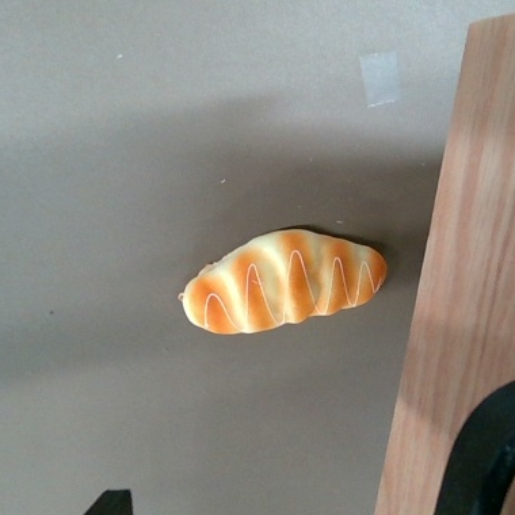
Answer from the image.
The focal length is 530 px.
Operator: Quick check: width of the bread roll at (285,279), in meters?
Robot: 0.060 m
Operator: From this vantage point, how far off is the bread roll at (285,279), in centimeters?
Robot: Maybe 32.5 cm.
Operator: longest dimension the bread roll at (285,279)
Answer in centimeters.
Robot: About 13.3 cm, I think.
